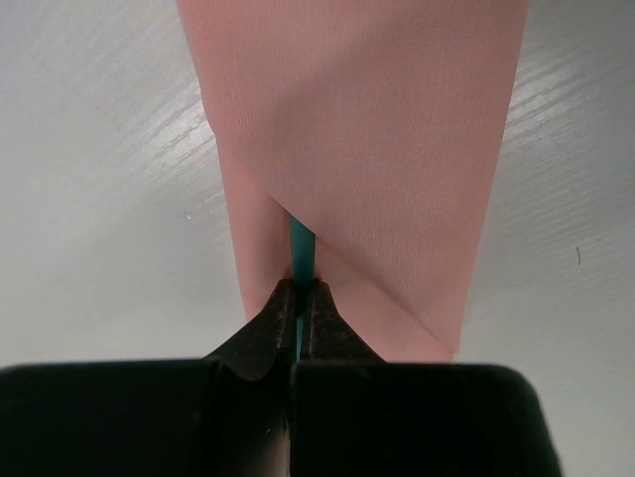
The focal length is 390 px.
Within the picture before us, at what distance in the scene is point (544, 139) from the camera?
0.125m

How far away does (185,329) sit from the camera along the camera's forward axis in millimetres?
185

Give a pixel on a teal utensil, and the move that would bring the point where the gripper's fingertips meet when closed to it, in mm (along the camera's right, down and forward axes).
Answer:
(300, 243), offset (-1, -16, -9)

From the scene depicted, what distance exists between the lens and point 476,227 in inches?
5.59

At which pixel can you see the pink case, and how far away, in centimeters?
(377, 149), 12.7 centimeters

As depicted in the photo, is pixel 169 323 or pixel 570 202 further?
pixel 169 323

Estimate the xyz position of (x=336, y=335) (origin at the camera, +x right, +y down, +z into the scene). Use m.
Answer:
(0.004, 0.021, 0.089)

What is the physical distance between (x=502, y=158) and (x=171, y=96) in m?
0.112

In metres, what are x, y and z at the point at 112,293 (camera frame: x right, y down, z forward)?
(-0.095, 0.023, 0.176)

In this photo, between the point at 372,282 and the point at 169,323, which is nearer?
the point at 372,282

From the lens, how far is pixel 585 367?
178mm

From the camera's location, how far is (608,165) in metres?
0.128

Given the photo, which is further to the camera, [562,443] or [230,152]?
[562,443]

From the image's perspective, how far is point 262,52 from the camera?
4.53 inches

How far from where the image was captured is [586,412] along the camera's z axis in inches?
7.67

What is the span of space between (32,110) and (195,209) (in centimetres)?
6.4

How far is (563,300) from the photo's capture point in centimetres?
15.9

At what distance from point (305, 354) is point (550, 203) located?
0.355ft
